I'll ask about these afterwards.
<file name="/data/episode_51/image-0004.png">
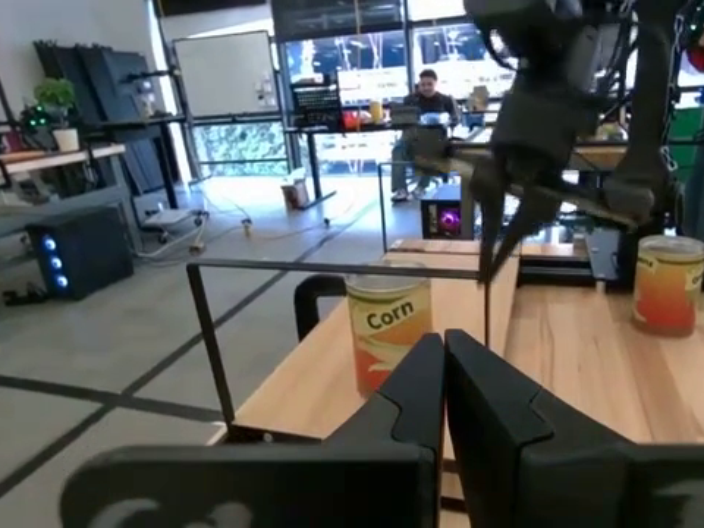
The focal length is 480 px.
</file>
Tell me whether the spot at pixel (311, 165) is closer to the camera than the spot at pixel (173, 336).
no
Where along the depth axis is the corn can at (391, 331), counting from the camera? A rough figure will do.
0.4 m from the camera.
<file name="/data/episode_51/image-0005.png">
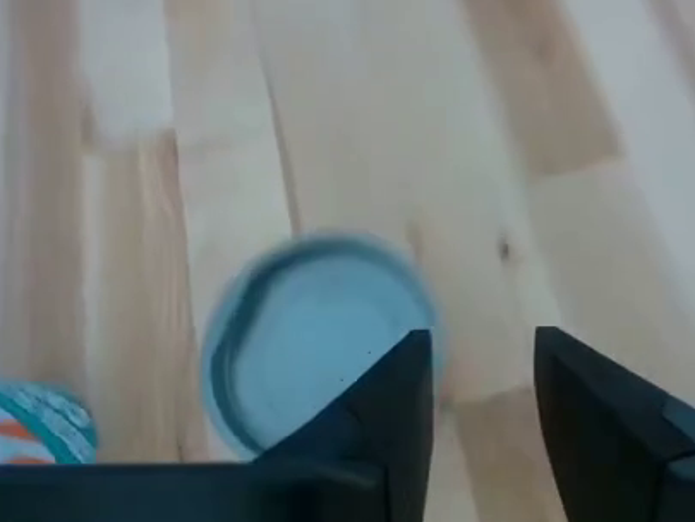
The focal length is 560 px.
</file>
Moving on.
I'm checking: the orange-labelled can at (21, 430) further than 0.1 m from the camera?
yes
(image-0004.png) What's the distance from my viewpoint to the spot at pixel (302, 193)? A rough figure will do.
Estimated at 4.3 m.
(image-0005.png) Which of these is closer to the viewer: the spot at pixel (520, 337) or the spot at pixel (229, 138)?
The spot at pixel (520, 337) sits closer.
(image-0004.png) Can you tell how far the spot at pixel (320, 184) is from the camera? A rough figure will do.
Maybe 4.5 m.
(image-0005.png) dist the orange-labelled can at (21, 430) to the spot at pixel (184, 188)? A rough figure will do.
Roughly 0.1 m.
